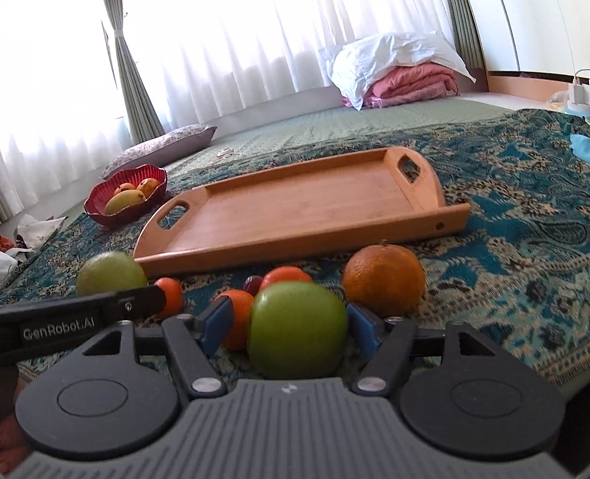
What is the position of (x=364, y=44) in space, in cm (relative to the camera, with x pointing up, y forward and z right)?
(105.3, 122.6, 38.2)

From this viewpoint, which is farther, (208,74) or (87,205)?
(208,74)

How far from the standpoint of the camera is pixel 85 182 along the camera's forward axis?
124.4cm

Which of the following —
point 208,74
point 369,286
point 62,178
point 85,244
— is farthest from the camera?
point 208,74

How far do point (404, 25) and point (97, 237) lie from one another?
1.911 m

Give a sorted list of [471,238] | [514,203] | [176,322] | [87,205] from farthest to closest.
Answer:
1. [87,205]
2. [514,203]
3. [471,238]
4. [176,322]

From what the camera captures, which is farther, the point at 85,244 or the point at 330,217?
the point at 85,244

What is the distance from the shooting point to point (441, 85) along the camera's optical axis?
3.790 ft

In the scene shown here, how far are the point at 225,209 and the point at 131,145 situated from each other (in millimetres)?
1658

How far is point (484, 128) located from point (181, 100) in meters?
1.800

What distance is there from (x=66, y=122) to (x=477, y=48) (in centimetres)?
242.3

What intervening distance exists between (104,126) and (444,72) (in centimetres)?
198.6

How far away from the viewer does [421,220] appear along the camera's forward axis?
0.221m

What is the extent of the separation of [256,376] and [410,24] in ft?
6.462

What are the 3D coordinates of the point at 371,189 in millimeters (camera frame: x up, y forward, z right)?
(62, 338, 95)

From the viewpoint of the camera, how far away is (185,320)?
0.310 ft

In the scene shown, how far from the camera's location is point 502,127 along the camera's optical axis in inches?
19.61

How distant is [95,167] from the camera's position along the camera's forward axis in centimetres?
129.1

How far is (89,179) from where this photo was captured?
1.268m

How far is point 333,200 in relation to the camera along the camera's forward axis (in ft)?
1.102

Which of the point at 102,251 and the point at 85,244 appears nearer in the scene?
the point at 102,251

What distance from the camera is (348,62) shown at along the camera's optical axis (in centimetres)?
127.9

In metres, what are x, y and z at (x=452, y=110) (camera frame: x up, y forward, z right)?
(0.453, 0.810, 0.556)
